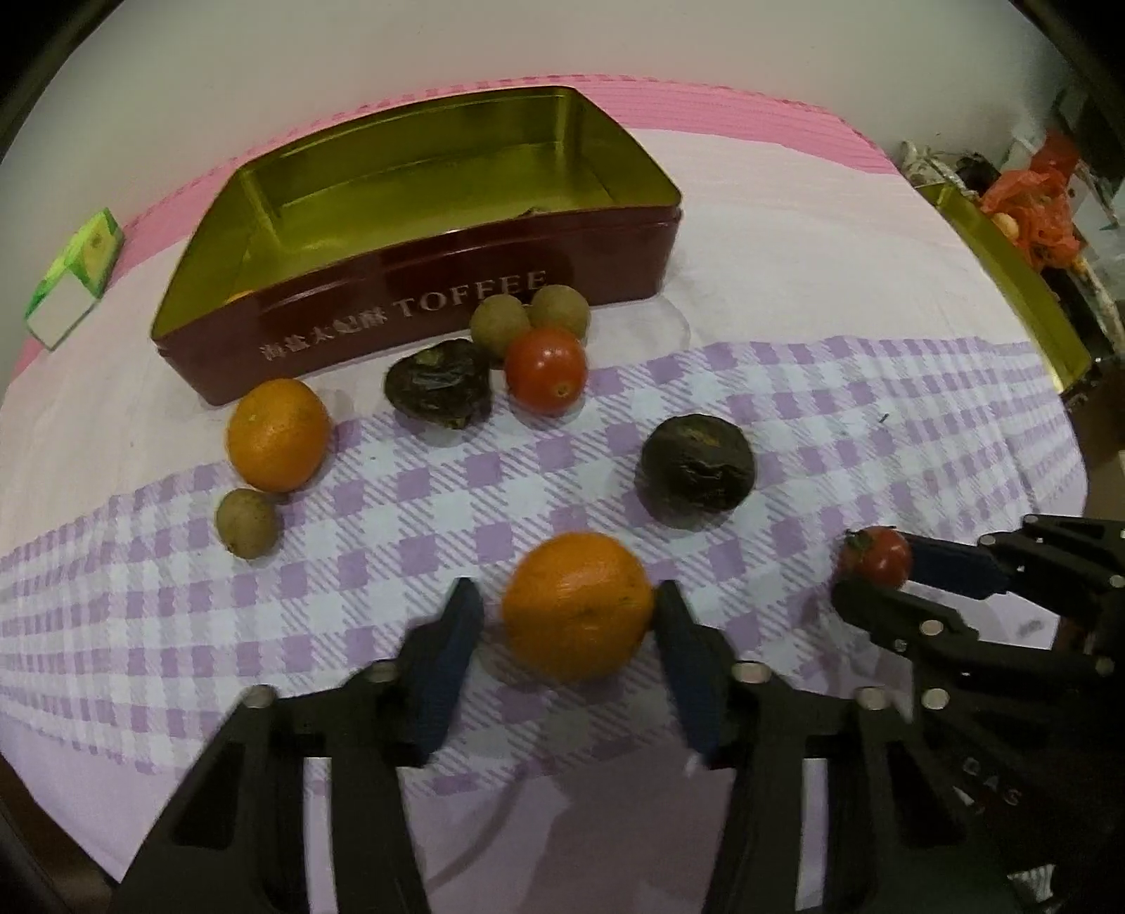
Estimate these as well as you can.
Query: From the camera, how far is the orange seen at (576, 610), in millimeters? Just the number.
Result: 103
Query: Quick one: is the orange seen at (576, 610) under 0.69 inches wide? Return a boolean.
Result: False
